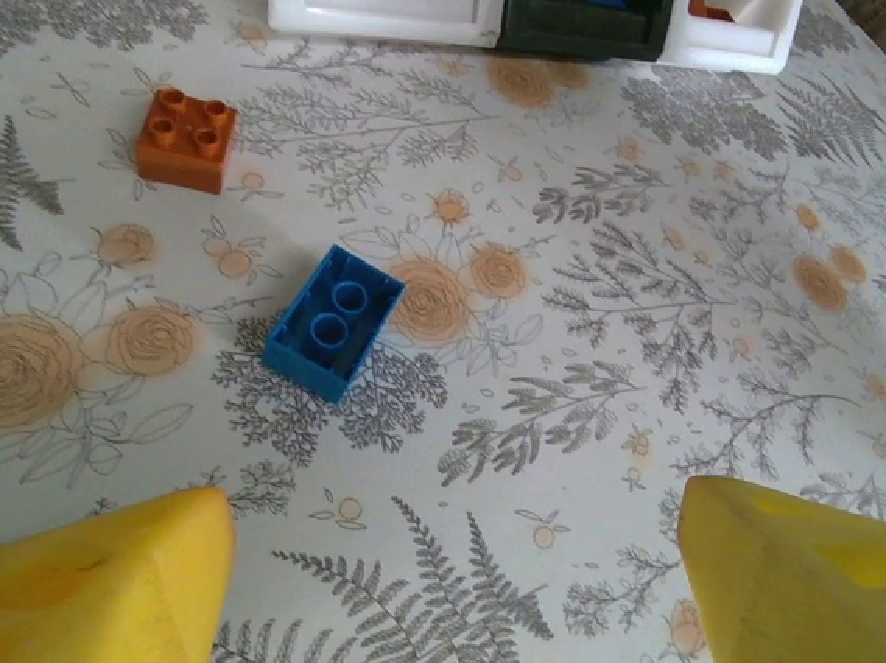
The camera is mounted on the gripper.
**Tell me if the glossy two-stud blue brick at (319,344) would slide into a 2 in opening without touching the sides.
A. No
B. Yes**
B

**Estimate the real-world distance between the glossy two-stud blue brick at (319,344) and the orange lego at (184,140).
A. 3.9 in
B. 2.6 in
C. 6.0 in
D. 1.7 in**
A

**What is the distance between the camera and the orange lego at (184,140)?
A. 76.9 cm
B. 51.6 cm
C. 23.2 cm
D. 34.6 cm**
C

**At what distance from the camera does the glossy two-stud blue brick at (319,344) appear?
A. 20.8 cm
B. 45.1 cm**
A

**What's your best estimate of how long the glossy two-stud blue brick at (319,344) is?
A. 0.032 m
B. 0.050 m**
B

